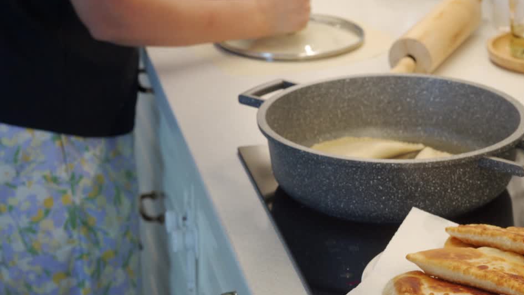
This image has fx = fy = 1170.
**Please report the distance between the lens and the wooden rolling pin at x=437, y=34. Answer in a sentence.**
The depth of the wooden rolling pin at x=437, y=34 is 1.74 metres.

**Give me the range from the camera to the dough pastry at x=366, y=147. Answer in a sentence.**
Looking through the camera, the dough pastry at x=366, y=147 is about 1.34 metres away.

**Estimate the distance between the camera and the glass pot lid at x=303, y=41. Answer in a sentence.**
The estimated depth of the glass pot lid at x=303, y=41 from the camera is 1.90 metres.

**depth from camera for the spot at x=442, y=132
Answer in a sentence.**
Along the camera's viewing axis, the spot at x=442, y=132 is 1.42 metres out.

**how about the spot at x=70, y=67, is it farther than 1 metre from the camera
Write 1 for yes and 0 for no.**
1

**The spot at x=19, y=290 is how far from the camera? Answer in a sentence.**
From the viewpoint of this photo, the spot at x=19, y=290 is 1.75 metres away.

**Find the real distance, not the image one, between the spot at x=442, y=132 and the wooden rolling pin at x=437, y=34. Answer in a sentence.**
The distance of the spot at x=442, y=132 from the wooden rolling pin at x=437, y=34 is about 0.35 metres.

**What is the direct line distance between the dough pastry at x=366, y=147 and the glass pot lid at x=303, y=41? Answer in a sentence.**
distance from the dough pastry at x=366, y=147 to the glass pot lid at x=303, y=41 is roughly 0.60 metres

